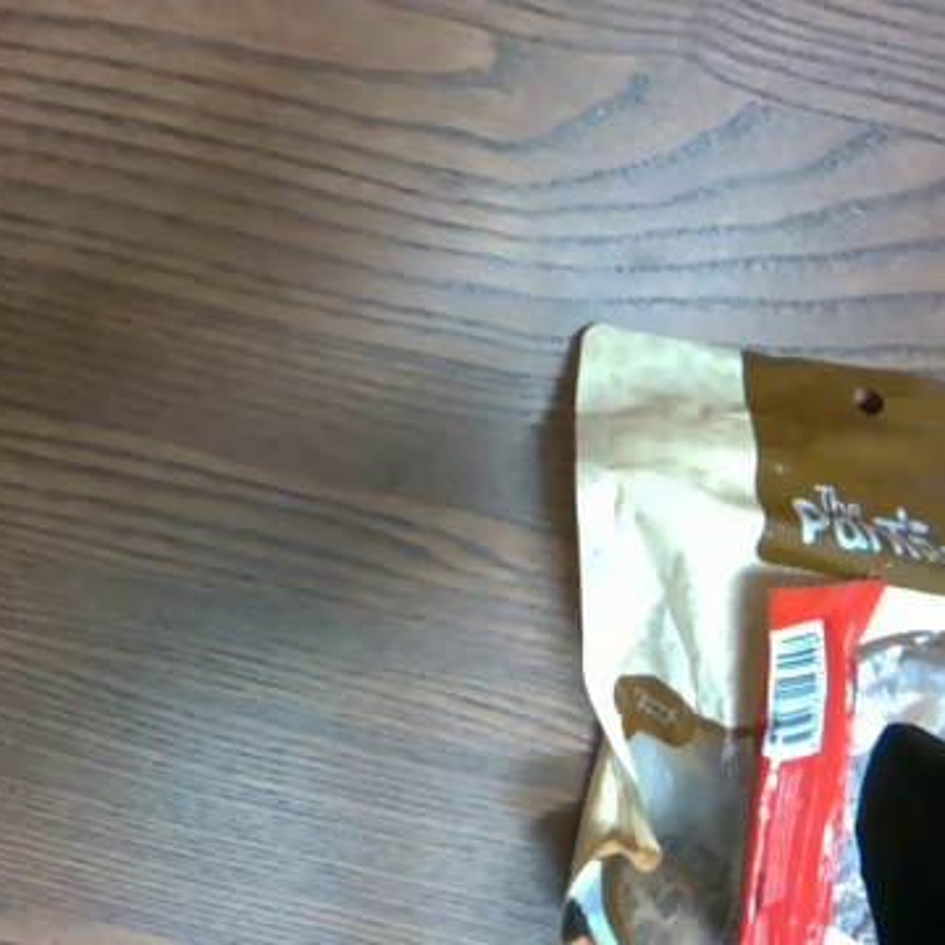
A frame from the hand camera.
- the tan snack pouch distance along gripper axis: 4.8in
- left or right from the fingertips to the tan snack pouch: right
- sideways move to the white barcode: right: 4.1in
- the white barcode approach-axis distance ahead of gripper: 3.7in
